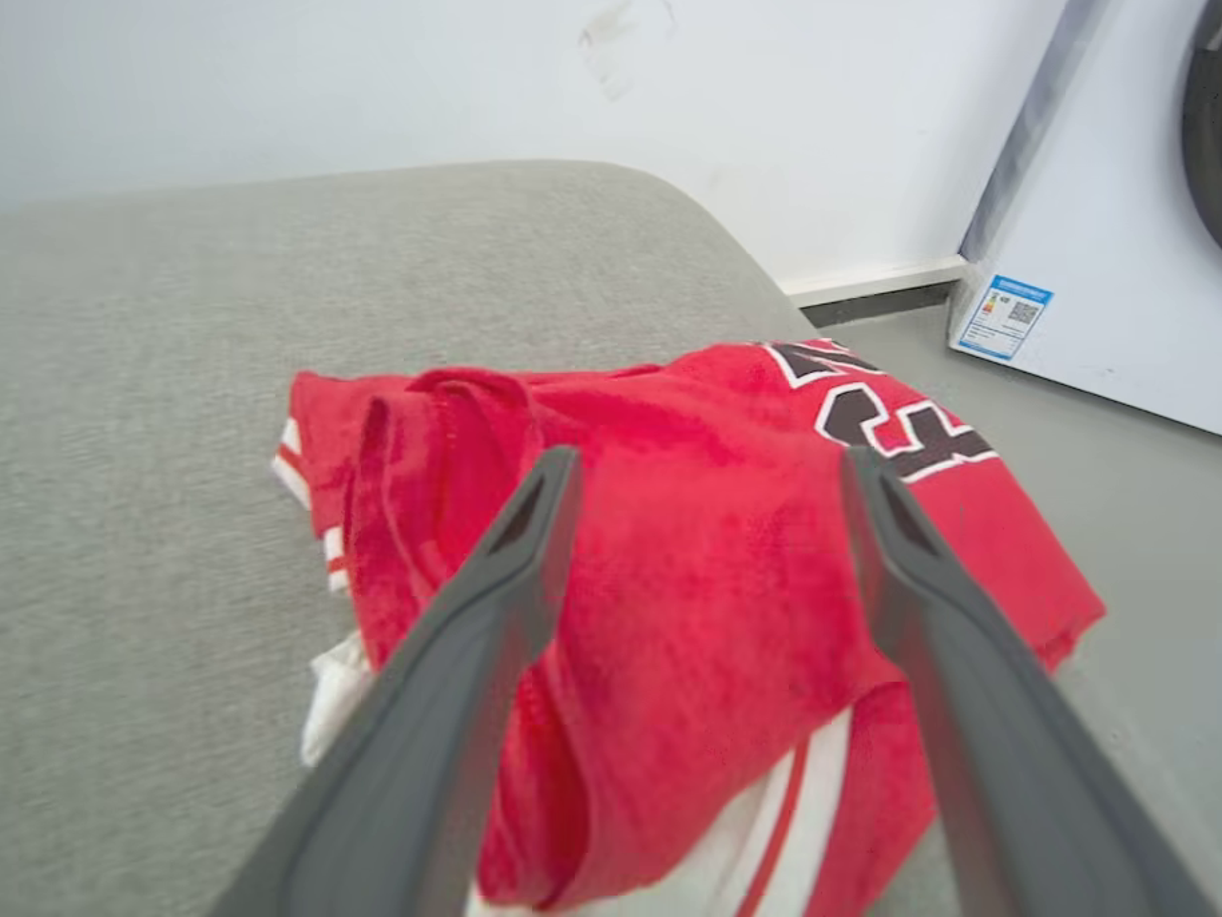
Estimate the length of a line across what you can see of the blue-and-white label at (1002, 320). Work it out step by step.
Physical size ≈ 9.9 cm
Endpoints: (984, 353), (1024, 284)
Size in pixels = √((1024 - 984)² + (353 - 284)²) = 80 px
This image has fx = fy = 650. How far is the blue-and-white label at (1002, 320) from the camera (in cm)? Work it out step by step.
Depth = focal length × physical size / size in pixels = 650 × 9.9 / 80 = 80.4 cm
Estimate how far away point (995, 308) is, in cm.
81.0
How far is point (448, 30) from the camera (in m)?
0.478
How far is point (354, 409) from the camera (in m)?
0.182
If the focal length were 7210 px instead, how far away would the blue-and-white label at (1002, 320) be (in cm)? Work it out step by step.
Depth = focal length × physical size / size in pixels = 7210 × 9.9 / 80 = 892.2 cm
